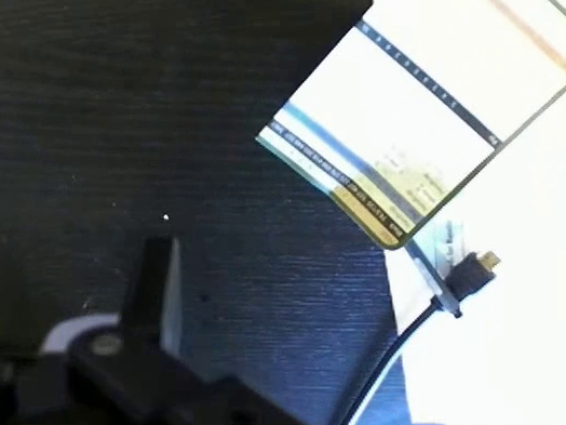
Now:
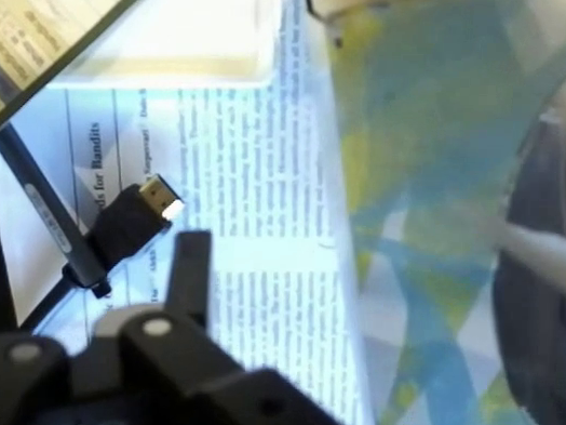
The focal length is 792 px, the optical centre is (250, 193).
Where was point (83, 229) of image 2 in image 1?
[443, 278]
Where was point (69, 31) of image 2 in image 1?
[449, 183]
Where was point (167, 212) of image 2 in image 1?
[495, 268]
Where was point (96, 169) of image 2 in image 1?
[449, 243]
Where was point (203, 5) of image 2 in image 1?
[520, 156]
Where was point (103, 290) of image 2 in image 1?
[457, 313]
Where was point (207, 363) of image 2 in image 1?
on the gripper
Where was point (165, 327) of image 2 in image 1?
on the gripper
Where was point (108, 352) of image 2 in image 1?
on the gripper
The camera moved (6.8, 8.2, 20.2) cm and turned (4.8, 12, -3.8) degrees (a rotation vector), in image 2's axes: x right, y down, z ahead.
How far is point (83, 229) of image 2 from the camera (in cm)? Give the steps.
Same point in image 1: (443, 278)
Lens distortion: small
Corrected for the turn = (443, 278) rotated by (-4.8, -12, 3.8) degrees = (267, 350)
Shift in x = 267 - 83 = 184 px
Pixels from centre = 267 - 250 = 17 px
Depth = (focal length · move right - pixels from centre · move ahead) / shift = (792 · 6.8 - 17 · 20.2) / 184 = (5385.6 - 343.4) / 184 = 5042.2 / 184 = 27.4 cm
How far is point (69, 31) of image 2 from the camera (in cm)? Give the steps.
Same point in image 1: (449, 183)
Lens distortion: small
Corrected for the turn = (449, 183) rotated by (-4.8, -12, 3.8) degrees = (277, 256)
Shift in y = 256 - 31 = 225 px
Pixels from centre = 256 - 193 = 63 px
Depth = (focal length · move down - pixels from centre · move ahead) / shift = (792 · 8.2 - 63 · 20.2) / 225 = (6494.4 - 1272.6) / 225 = 5221.8 / 225 = 23.2 cm
